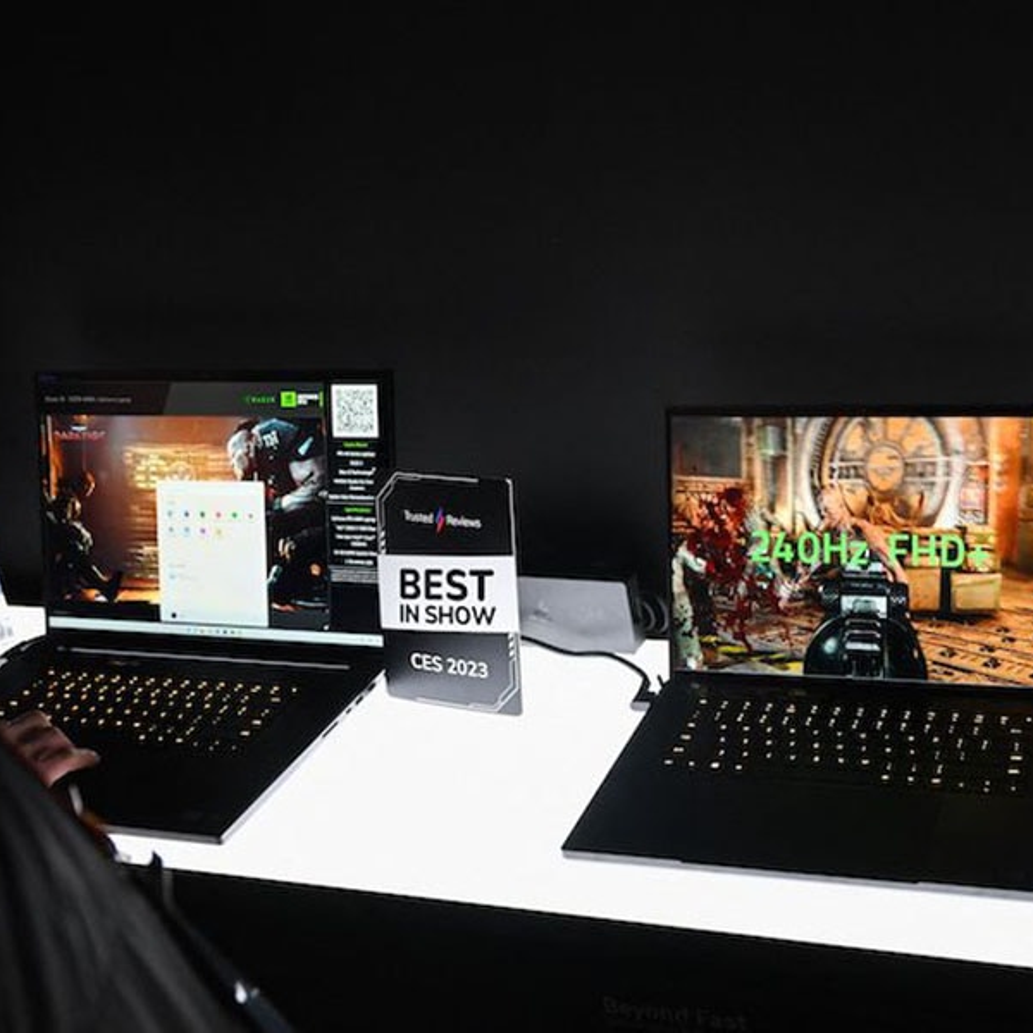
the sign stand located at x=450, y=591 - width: 0.12 m
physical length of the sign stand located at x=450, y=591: 0.20 m
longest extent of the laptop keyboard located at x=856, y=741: 0.28 m
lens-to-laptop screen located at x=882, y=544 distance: 2.07 m
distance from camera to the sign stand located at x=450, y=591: 2.14 m
